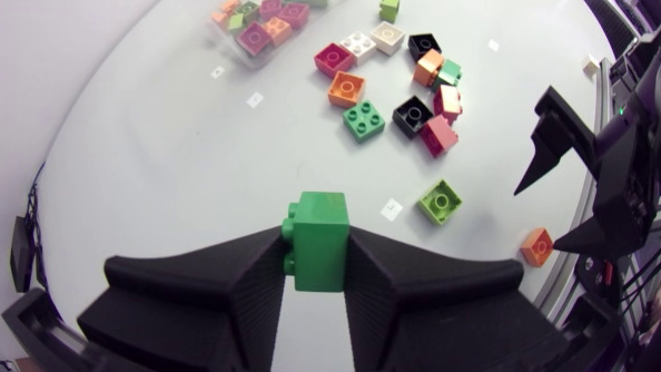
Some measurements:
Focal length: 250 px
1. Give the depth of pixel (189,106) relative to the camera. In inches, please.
11.4 inches
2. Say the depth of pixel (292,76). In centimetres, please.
28.0 centimetres
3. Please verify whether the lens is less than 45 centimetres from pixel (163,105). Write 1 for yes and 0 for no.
1
